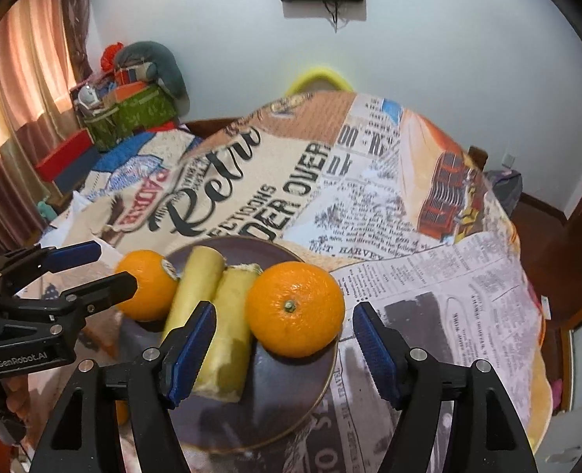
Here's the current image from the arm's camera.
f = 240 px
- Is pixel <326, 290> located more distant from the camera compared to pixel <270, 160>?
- no
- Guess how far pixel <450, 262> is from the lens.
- Pixel <450, 262> has a depth from the camera of 226 millimetres.
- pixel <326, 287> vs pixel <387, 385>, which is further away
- Between pixel <326, 287> and pixel <387, 385>, the object deeper in the scene is pixel <326, 287>.
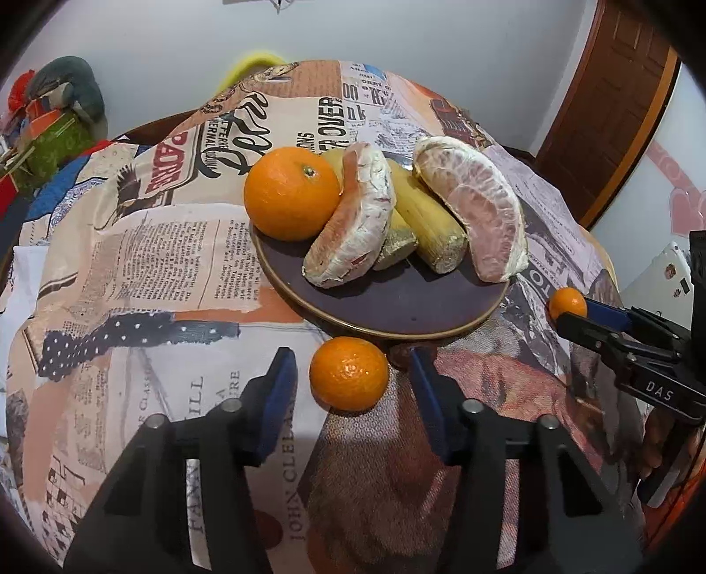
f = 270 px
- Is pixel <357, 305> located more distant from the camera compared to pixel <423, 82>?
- no
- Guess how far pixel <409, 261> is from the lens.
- Pixel <409, 261> has a depth from the camera of 189 millimetres.
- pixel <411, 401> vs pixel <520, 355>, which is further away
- Between pixel <411, 401> and pixel <520, 355>, the object deeper in the scene is pixel <520, 355>.
